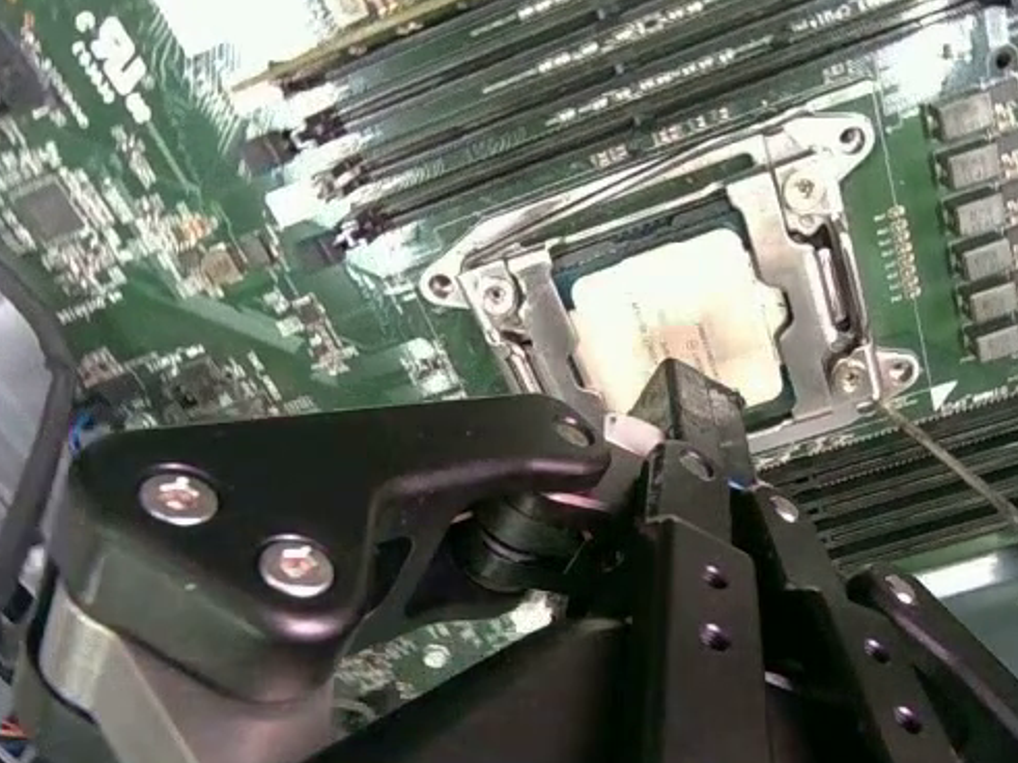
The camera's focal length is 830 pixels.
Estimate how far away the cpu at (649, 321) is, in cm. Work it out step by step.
Physical span: about 4.7 cm
Edges: (576, 327), (784, 311)
Apparent span = sqrt((784 - 576)^2 + (327 - 311)^2) = 209 px
Depth = focal length * physical span / apparent span = 830 * 4.7 / 209 = 18.7 cm
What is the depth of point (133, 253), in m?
0.184
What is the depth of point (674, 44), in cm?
16.1
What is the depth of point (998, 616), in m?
0.215
